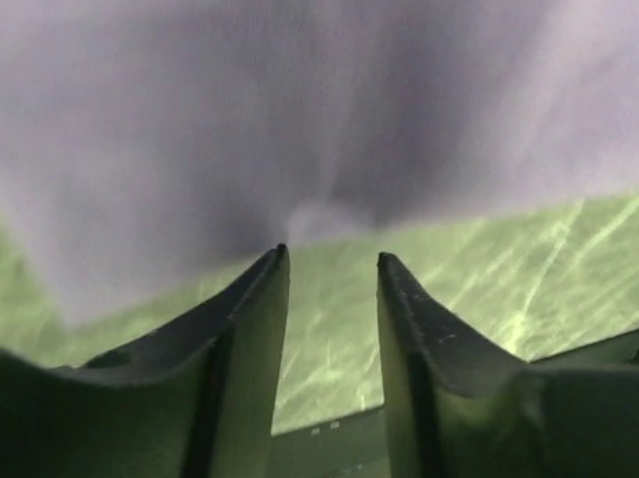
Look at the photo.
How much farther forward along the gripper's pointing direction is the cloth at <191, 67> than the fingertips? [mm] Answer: 13 millimeters
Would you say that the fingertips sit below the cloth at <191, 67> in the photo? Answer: yes
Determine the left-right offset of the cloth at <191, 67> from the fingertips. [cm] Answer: left 2.9 centimeters
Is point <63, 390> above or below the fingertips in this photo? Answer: below
